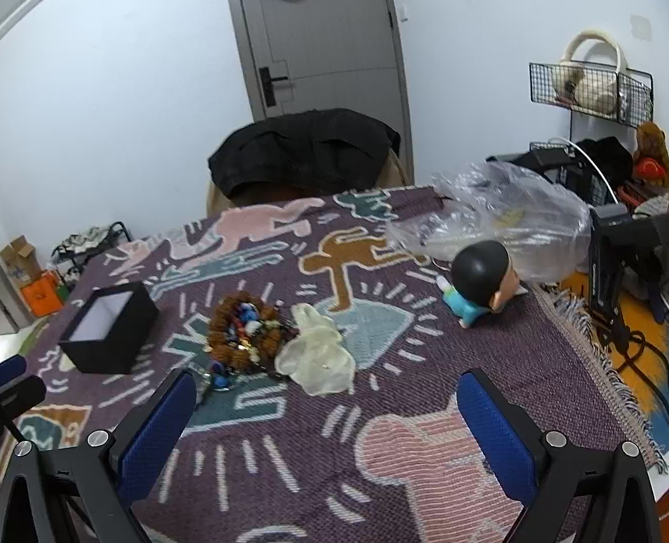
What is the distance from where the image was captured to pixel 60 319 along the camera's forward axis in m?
0.414

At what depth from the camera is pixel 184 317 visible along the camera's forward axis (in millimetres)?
382

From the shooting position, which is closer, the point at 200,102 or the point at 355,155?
the point at 355,155

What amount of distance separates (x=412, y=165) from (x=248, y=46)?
1.216m

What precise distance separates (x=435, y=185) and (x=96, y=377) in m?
0.553

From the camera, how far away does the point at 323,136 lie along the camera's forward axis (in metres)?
0.744

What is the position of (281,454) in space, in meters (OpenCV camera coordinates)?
(-0.041, 0.146, 0.217)

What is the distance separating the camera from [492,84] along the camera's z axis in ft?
2.726

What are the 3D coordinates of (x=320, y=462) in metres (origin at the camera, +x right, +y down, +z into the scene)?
(-0.010, 0.147, 0.208)

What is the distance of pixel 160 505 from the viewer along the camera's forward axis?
0.576 ft

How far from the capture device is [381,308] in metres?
0.346

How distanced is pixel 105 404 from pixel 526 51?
3.875ft

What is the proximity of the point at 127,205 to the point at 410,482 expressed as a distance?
212.8 centimetres

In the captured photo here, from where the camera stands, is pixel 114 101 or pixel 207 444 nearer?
pixel 207 444

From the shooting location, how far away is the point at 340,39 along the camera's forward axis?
4.530 feet

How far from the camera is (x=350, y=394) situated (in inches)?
10.12

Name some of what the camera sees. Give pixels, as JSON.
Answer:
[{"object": "crumpled clear plastic bag", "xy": [498, 218]}]

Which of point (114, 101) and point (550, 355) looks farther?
point (114, 101)
